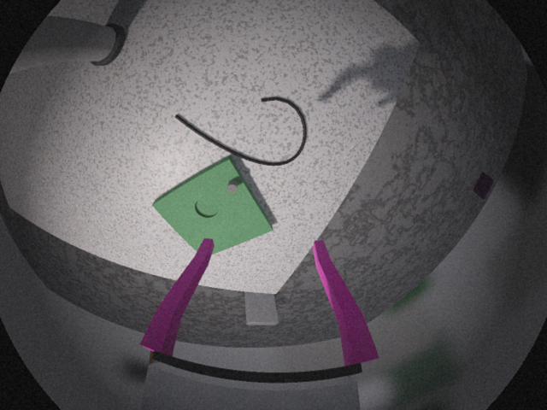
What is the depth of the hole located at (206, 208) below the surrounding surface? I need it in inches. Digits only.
0.3
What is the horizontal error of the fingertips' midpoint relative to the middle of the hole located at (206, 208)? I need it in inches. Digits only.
5.8
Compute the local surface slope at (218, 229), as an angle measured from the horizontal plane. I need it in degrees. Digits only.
0
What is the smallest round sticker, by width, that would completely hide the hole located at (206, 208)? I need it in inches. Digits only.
2.0
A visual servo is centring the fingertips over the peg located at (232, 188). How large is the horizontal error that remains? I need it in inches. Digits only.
2.6
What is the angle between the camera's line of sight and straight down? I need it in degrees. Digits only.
36
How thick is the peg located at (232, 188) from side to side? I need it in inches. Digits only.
0.7
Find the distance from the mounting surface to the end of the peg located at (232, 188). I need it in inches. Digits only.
0.8
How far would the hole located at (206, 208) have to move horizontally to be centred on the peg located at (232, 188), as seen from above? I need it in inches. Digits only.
3.2
